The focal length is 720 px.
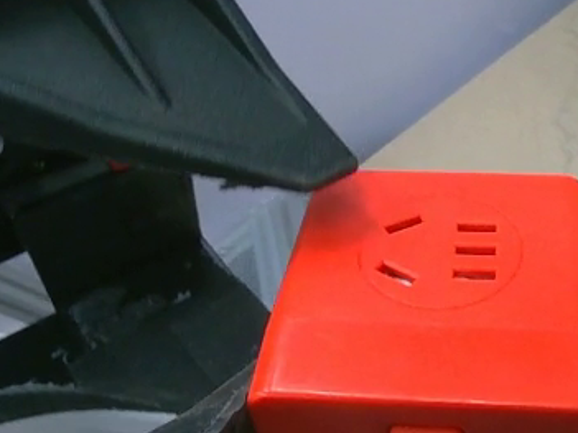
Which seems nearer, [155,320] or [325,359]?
[325,359]

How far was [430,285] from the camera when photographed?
0.122 meters

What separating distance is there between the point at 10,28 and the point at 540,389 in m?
0.119

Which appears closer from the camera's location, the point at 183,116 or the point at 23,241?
the point at 183,116

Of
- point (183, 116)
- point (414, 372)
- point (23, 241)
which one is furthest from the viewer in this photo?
point (23, 241)

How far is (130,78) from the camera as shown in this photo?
14.2 centimetres

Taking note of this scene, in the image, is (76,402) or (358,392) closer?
(358,392)

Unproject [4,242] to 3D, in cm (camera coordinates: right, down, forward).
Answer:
(-7.9, 0.8, 22.5)

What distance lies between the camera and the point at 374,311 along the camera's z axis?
120 mm

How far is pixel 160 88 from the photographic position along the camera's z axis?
0.141m

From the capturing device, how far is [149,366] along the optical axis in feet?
0.729

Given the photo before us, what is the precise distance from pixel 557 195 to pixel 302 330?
0.181 ft

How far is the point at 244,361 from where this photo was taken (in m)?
0.221

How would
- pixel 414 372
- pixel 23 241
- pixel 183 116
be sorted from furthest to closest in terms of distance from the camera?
pixel 23 241
pixel 183 116
pixel 414 372

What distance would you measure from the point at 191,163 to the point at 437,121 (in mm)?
557

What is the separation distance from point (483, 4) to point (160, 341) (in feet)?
1.688

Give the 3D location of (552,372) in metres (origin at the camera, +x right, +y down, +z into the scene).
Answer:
(0.039, 0.024, 0.102)

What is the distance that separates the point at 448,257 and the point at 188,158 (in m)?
0.049

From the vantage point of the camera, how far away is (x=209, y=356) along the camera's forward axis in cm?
22.3

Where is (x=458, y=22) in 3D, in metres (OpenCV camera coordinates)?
(0.156, -0.179, 0.645)

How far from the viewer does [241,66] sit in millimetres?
146

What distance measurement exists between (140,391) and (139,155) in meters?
0.102

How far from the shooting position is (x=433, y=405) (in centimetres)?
10.5
